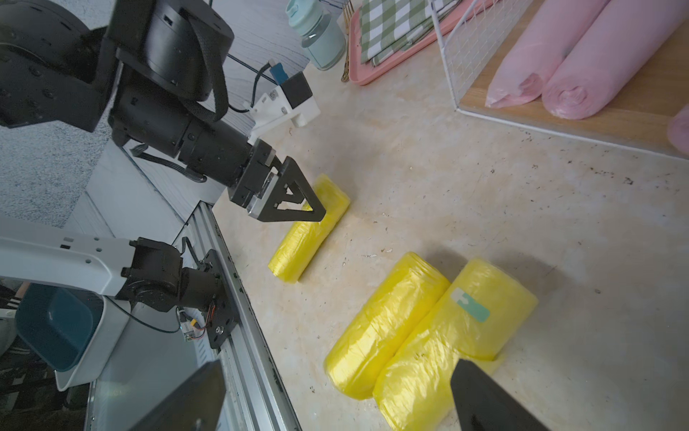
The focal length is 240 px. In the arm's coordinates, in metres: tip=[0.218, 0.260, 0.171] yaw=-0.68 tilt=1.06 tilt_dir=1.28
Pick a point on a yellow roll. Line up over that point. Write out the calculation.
Yellow roll: at (403, 300)
Where the gripper would land: (429, 366)
Gap right in the image ≈ -0.016 m
Gap up in the image ≈ 0.046 m
Image right, in the arm's axes = (cos(yaw), sin(yaw)) = (cos(-0.68), sin(-0.68)) = (0.778, -0.629)
Image up, in the arm's axes = (-sin(yaw), cos(yaw)) = (0.629, 0.778)
Move = gap right × image right + gap up × image up = -0.016 × (0.778, -0.629) + 0.046 × (0.629, 0.778) = (0.016, 0.046) m
New position = tip + move = (0.218, 0.260) + (0.016, 0.046) = (0.234, 0.306) m
Length of the move = √(0.016² + 0.046²) = 0.049 m
Lined up already (within 0.02 m)? 0.049 ≥ 0.02, so no
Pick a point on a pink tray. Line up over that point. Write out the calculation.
Pink tray: at (362, 72)
Where the gripper would land: (429, 366)
Gap right in the image ≈ -0.058 m
Gap up in the image ≈ 0.423 m
Image right, in the arm's axes = (cos(yaw), sin(yaw)) = (cos(-0.68), sin(-0.68)) = (0.778, -0.629)
Image up, in the arm's axes = (-sin(yaw), cos(yaw)) = (0.629, 0.778)
Move = gap right × image right + gap up × image up = -0.058 × (0.778, -0.629) + 0.423 × (0.629, 0.778) = (0.221, 0.366) m
New position = tip + move = (0.218, 0.260) + (0.221, 0.366) = (0.439, 0.626) m
Length of the move = √(0.221² + 0.366²) = 0.428 m
Lined up already (within 0.02 m)? 0.428 ≥ 0.02, so no
